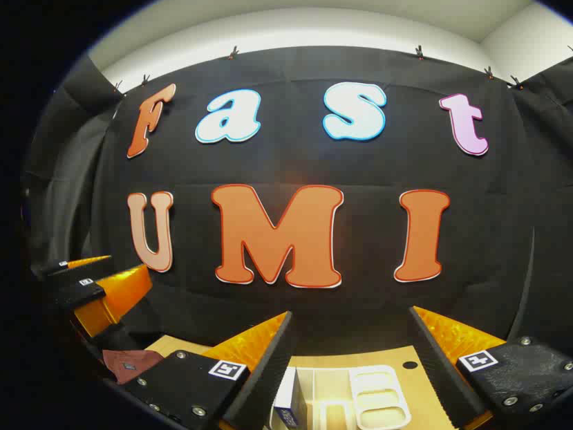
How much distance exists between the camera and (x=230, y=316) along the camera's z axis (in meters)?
0.636

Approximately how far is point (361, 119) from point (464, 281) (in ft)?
2.163

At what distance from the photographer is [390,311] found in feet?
1.829

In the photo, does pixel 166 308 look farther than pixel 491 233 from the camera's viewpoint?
Yes

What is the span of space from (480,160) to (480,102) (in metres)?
0.306

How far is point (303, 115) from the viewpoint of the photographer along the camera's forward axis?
57.9cm

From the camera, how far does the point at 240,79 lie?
63.5 centimetres

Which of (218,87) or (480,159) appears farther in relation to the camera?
(218,87)

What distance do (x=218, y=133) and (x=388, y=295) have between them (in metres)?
0.746

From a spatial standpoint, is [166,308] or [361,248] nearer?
[361,248]

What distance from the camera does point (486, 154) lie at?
477 millimetres

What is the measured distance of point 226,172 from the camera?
60.4 cm

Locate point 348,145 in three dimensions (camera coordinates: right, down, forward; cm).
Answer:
(15.7, -21.0, 54.7)

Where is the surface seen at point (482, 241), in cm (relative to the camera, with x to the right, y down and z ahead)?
(59.7, 9.8, 49.0)

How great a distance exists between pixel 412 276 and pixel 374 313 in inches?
6.73

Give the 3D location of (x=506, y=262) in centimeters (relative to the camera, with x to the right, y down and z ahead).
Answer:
(74.4, 19.7, 47.1)

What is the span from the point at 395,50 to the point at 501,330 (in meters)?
1.379

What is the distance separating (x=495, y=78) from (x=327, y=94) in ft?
2.737

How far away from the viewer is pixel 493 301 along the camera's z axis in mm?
480

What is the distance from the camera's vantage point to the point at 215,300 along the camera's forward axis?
0.634m

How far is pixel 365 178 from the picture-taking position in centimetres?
53.5
